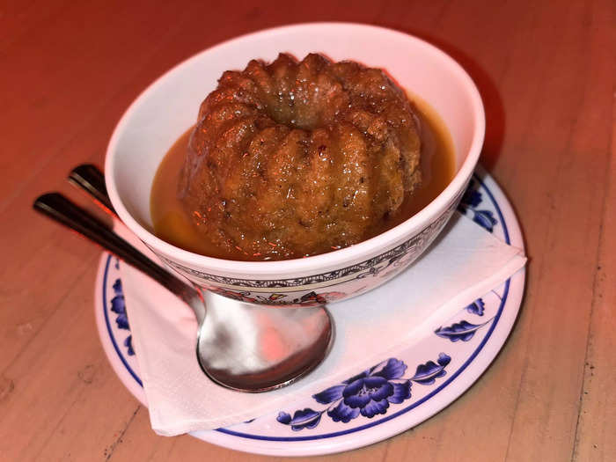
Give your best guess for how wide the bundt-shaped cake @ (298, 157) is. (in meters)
About 0.091 m.
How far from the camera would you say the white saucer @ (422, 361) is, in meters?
About 0.305 m.
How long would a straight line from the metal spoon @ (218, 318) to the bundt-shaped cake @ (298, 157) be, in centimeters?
About 7.4 cm.
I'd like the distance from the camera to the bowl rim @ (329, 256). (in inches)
About 10.9 in.
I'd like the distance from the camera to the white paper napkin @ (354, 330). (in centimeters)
About 32.1 cm.
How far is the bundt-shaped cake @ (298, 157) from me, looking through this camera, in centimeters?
About 30.0 cm.
